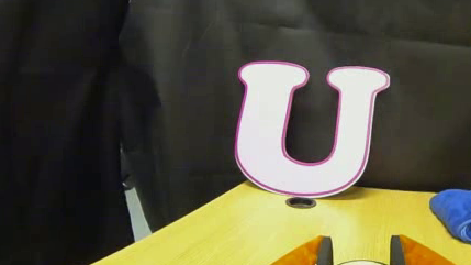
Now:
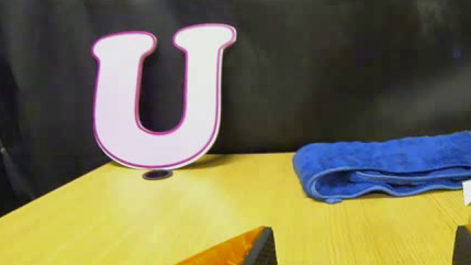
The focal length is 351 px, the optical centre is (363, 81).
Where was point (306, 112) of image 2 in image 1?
[442, 156]
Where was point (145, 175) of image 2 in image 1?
[288, 201]
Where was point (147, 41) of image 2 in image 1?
[300, 74]
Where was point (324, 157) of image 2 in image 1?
[468, 205]
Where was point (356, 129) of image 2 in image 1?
out of view
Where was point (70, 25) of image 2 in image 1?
[218, 47]
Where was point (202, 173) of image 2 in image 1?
[344, 204]
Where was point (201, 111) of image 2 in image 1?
[350, 148]
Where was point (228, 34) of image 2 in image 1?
[382, 80]
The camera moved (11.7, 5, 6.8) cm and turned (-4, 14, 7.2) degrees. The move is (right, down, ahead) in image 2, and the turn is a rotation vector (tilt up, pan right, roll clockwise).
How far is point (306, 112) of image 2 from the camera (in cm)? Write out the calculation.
In image 1: (442, 156)
Lens distortion: too large to triangulate
Estimated depth ≈ 63.5 cm
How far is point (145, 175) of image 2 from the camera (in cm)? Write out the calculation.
In image 1: (288, 201)
Lens distortion: too large to triangulate
Estimated depth ≈ 48.8 cm
